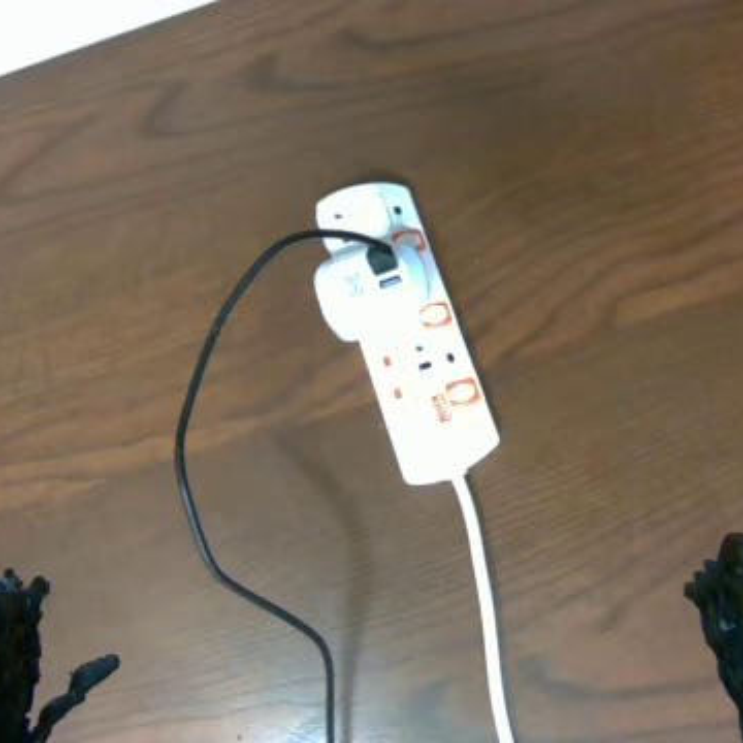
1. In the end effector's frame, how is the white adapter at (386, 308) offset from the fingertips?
Right 0.9 in, down 2.6 in and forward 12.5 in.
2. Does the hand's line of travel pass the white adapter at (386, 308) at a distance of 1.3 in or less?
No.
